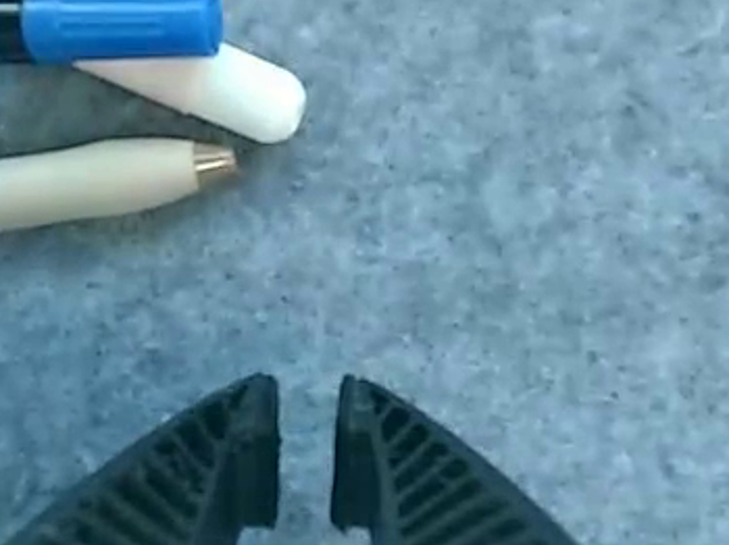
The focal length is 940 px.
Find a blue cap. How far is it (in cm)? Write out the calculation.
Pixel: (71, 26)
Edges: (21, 27), (221, 27)
Span in the image = 221 - 21 = 200 px
Physical span ~ 2.6 cm
Depth = focal length * physical span / span in the image = 940 * 2.6 / 200 = 12.2 cm
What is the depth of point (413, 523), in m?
0.099
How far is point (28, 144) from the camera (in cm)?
14.1
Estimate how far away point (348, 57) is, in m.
0.143
